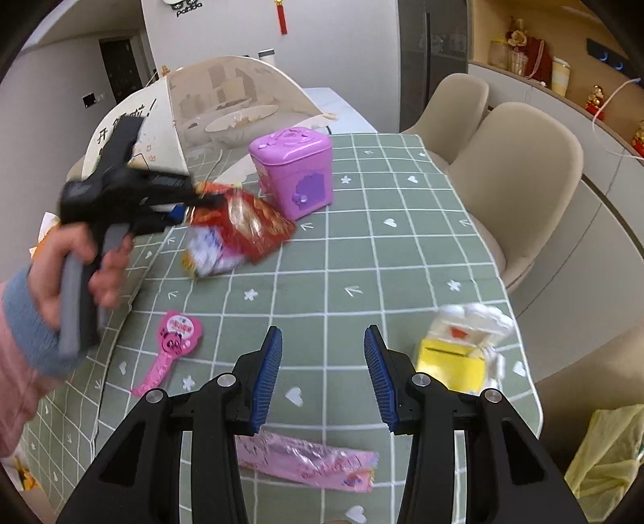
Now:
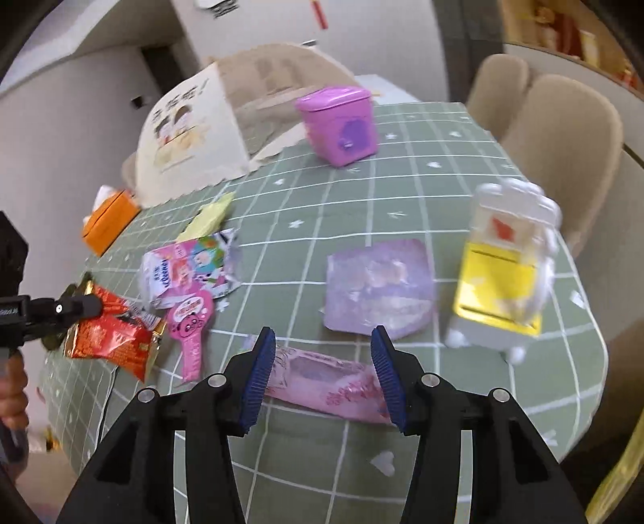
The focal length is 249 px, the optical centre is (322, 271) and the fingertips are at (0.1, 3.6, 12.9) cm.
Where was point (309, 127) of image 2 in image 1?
[262, 173]
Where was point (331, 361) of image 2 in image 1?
[303, 445]
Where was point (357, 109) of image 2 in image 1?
[315, 162]
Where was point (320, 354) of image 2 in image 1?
[294, 439]
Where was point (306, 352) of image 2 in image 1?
[282, 437]
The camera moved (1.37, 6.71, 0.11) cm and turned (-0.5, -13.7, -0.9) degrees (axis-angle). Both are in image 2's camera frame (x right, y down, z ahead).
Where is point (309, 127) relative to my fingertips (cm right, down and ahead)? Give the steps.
Same point in image 1: (262, 173)
Lens distortion: too large to triangulate
Estimated depth: about 27.3 cm
Right of the camera: about -1.6 cm
Down from the camera: about -17.9 cm
From the fingertips = (right, down, depth) - fingertips = (-1.6, -17.9, 27.3) - (0.1, 3.6, 12.9) = (-1.7, -21.5, 14.4) cm
Would the fingertips close on that exact spot? no
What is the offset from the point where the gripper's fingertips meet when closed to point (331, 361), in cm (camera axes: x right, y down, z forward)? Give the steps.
Same point in image 1: (303, 445)
Lens distortion: too large to triangulate
Estimated depth: about 14.1 cm
Right of the camera: about 0.5 cm
Down from the camera: about 5.3 cm
From the fingertips = (right, down, depth) - fingertips = (0.5, 5.3, 14.1) - (0.1, 3.6, 12.9) = (0.4, 1.7, 1.2) cm
Would the fingertips close on that exact spot? no
